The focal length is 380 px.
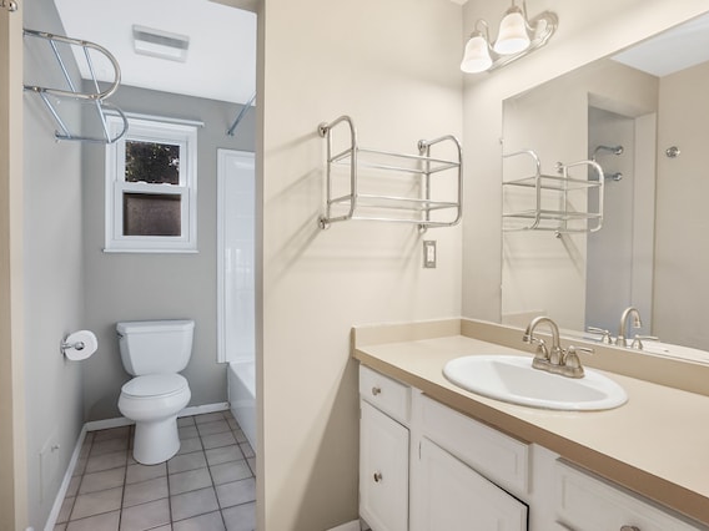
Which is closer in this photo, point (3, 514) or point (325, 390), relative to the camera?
point (3, 514)

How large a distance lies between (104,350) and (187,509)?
1398mm

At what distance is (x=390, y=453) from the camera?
4.63 feet

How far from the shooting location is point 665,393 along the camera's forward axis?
1.11m

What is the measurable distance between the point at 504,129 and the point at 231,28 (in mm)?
1534

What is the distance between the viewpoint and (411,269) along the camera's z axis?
1781 mm

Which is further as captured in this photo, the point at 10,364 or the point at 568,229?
the point at 568,229

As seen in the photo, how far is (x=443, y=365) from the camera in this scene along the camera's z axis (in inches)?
53.5

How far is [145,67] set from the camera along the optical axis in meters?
2.47

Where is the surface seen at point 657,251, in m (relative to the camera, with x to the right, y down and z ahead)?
(0.95, -0.04, 1.24)

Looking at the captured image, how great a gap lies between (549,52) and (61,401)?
281 centimetres

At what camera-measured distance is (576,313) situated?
4.80 ft

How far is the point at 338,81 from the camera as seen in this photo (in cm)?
159

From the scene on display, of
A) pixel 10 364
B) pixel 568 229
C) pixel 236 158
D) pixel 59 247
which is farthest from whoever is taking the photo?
pixel 236 158

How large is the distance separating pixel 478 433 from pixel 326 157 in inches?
44.2

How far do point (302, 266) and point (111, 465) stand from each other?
6.11 ft

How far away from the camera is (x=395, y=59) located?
1716 mm

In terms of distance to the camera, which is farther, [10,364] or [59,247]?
[59,247]

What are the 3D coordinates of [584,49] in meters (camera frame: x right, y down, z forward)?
(0.83, -0.78, 1.42)

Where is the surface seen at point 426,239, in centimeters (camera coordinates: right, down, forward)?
(33, -12, 181)

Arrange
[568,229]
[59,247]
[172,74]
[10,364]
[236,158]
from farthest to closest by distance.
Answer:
1. [236,158]
2. [172,74]
3. [59,247]
4. [568,229]
5. [10,364]

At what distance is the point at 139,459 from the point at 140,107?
2.40m

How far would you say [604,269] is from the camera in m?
1.38
